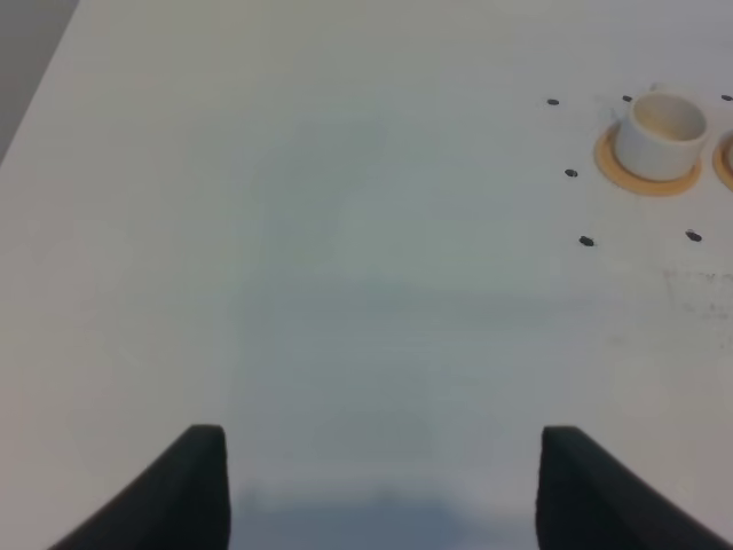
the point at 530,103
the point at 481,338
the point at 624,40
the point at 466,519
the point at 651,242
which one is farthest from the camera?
the point at 624,40

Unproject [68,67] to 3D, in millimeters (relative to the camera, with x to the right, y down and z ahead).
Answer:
(-224, -155, 516)

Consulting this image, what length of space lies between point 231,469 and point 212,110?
0.870 feet

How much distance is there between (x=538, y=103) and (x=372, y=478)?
29.5 centimetres

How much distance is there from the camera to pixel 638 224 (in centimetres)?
41.8

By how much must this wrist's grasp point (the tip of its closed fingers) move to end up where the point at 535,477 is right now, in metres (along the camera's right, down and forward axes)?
(0.072, 0.062, 0.199)

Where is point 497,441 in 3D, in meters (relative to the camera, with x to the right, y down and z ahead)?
(0.060, 0.078, 0.334)

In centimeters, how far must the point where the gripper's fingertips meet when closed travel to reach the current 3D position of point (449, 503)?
20.7

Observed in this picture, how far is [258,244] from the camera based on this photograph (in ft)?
1.349

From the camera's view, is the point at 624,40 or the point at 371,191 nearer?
the point at 371,191

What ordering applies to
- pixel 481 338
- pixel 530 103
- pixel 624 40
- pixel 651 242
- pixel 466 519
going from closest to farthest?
pixel 466 519 → pixel 481 338 → pixel 651 242 → pixel 530 103 → pixel 624 40

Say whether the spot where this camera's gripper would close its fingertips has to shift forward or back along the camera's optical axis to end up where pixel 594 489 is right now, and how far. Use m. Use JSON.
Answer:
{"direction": "back", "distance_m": 0.027}

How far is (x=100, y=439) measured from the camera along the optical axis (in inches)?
13.20

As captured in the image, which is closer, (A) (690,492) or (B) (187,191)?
(A) (690,492)

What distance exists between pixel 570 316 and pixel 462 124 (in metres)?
0.167

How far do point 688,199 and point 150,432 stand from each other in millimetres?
337

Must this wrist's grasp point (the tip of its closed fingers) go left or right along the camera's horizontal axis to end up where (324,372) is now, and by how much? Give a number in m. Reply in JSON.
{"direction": "left", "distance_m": 0.028}

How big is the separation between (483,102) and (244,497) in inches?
12.33

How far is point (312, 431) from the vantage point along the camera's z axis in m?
0.338

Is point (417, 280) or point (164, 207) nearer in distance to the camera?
point (417, 280)

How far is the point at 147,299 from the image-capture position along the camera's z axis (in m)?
0.386

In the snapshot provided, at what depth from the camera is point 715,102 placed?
0.487 m

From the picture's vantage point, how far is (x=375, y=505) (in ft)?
1.035

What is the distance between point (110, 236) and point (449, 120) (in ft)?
0.766

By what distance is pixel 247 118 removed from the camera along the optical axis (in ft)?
1.579

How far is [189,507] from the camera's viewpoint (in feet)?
0.323

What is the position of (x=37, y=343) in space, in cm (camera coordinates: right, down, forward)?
(-17.6, 3.4, 36.8)
